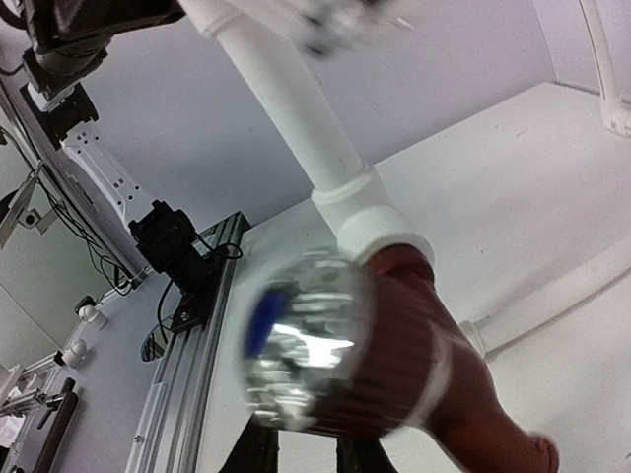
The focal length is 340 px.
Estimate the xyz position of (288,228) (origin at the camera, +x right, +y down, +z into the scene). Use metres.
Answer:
(-0.035, -0.016, 0.590)

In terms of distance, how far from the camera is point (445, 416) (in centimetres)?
8.8

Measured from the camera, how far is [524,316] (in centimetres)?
21.9

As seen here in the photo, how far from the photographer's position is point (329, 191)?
5.82 inches

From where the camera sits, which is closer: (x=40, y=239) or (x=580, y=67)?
(x=580, y=67)

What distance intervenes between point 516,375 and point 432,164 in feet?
1.24

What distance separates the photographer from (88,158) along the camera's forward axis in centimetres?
42.6

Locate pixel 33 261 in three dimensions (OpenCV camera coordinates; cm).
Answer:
(-128.1, 11.4, 122.0)

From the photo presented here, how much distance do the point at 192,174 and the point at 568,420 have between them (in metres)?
0.68

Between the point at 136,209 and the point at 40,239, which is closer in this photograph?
the point at 136,209

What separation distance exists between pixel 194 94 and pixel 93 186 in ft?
1.05

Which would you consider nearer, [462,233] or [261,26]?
[261,26]

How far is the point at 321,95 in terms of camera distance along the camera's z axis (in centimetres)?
13.4

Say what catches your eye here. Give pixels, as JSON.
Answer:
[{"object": "faucet", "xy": [414, 370]}]

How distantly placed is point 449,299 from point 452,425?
21.9 cm

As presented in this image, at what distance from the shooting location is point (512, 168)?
0.39 m

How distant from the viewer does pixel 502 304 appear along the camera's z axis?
0.25m

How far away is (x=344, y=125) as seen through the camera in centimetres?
60.4
